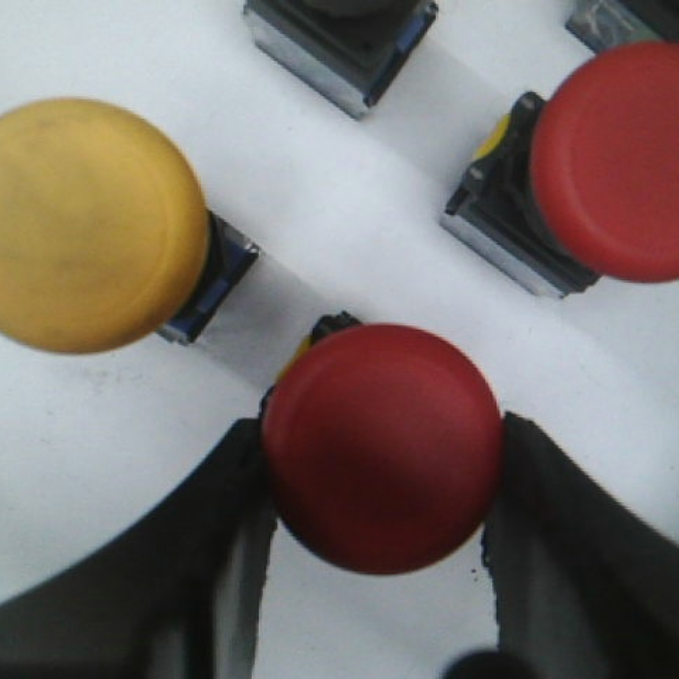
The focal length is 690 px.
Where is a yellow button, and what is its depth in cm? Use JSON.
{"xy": [75, 232], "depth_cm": 10.1}
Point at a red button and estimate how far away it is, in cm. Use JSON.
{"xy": [651, 154], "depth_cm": 10.9}
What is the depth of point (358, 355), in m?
0.112
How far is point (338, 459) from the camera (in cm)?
11.0
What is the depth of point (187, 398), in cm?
17.6
